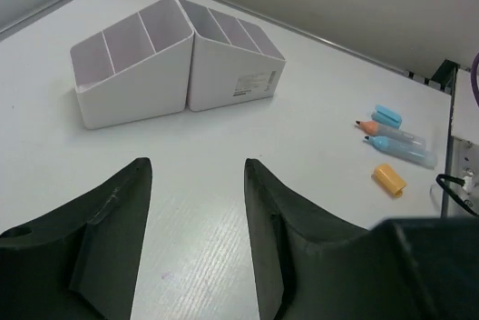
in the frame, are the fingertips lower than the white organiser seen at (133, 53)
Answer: yes
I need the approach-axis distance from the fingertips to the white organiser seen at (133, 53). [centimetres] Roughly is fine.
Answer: 31 centimetres
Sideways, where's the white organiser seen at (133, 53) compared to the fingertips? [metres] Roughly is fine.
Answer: 0.10 metres left
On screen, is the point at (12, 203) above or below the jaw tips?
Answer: below
